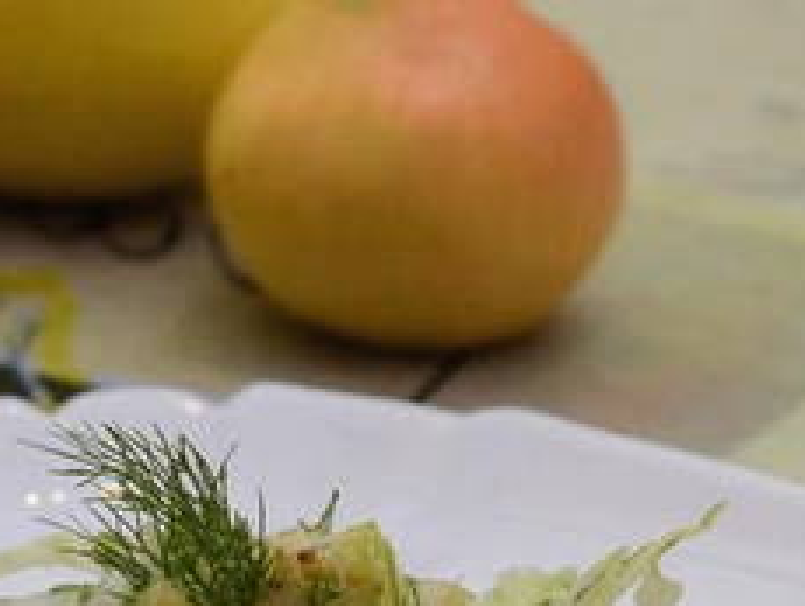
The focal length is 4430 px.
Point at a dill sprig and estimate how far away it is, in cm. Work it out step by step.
Location: (166, 516)
Edge pixels: (57, 429), (257, 597)
Span in pixels = √((257 - 57)² + (597 - 429)²) = 261 px
Actual span ≈ 3.9 cm
Depth = focal length · actual span / span in pixels = 4430 · 3.9 / 261 = 66.2 cm
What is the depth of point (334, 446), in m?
0.803
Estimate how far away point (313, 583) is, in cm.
64.2
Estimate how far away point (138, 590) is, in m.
0.649
